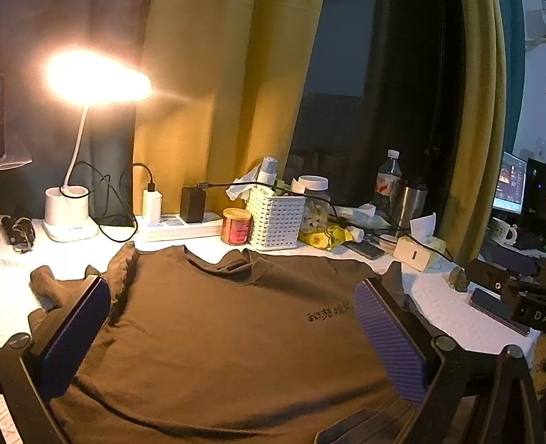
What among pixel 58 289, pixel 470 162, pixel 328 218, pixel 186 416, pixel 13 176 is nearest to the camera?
pixel 186 416

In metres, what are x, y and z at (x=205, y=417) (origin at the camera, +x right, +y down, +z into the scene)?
(-0.054, 0.182, 0.216)

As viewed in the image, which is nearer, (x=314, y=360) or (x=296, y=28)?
(x=314, y=360)

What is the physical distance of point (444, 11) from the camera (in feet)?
2.644

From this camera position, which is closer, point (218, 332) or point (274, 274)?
point (218, 332)

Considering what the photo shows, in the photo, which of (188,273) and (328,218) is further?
(328,218)

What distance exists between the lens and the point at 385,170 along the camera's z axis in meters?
0.760

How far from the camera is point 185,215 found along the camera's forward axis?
0.566m

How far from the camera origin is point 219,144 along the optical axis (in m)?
0.587

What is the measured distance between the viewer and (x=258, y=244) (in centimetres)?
57.7

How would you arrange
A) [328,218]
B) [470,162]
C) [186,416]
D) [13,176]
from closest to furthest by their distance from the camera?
[186,416] < [13,176] < [328,218] < [470,162]

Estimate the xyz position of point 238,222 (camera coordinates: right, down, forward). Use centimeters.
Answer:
(-6.8, 0.1, 56.6)

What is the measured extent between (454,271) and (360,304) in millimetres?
577

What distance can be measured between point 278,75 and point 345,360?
50.3 cm

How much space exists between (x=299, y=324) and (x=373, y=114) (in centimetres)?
101.3

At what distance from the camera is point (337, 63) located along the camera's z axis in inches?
38.47

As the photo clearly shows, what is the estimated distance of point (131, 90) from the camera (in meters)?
0.375

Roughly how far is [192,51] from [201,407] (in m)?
0.532

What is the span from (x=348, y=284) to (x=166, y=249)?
32.2 cm

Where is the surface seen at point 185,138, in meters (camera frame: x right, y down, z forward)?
(-0.166, -0.161, 0.519)

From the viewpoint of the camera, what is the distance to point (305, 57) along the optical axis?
1.656 feet

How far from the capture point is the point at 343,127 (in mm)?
1084

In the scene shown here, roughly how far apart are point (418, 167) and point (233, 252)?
94.4cm
